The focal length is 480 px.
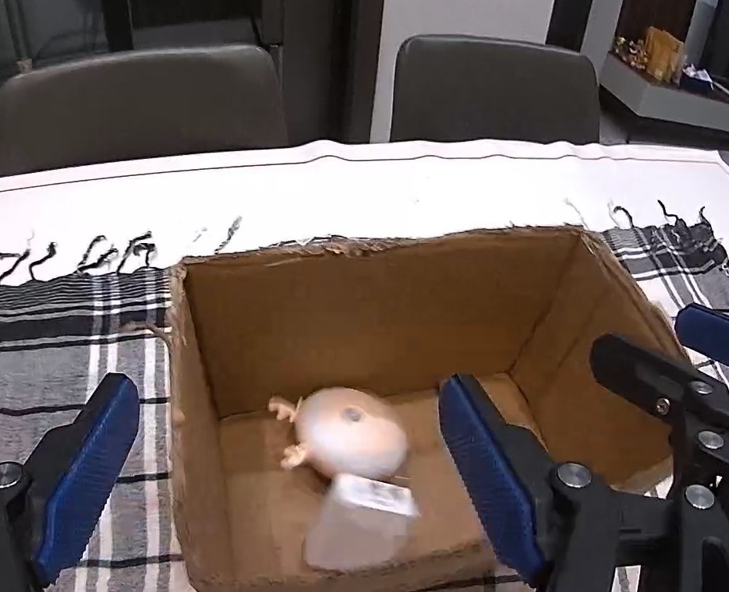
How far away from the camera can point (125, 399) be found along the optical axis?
0.101m

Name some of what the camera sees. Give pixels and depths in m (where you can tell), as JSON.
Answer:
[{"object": "round cream lamp", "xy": [353, 431], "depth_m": 0.278}, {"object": "cardboard box", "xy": [373, 302], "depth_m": 0.253}, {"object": "white adapter", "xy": [357, 524]}]

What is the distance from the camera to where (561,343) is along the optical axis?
0.297m

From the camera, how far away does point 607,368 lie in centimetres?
14.3

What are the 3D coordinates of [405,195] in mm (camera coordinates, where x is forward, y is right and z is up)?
(506, 46, 107)

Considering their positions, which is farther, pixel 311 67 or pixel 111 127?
pixel 311 67

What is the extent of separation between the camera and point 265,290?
226 mm

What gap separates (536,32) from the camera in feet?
4.379

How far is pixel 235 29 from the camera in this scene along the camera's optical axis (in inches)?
102.62

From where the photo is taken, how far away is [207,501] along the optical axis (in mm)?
184

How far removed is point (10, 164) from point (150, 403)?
1.310 feet

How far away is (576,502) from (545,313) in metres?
0.250

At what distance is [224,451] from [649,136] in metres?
2.755

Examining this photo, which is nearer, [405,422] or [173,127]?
[405,422]

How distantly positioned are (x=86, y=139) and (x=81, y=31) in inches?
37.56

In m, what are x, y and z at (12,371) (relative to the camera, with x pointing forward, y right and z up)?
(0.300, -0.273, -0.067)

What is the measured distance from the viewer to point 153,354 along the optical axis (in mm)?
336

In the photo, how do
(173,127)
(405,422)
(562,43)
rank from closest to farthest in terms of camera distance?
(405,422) < (173,127) < (562,43)
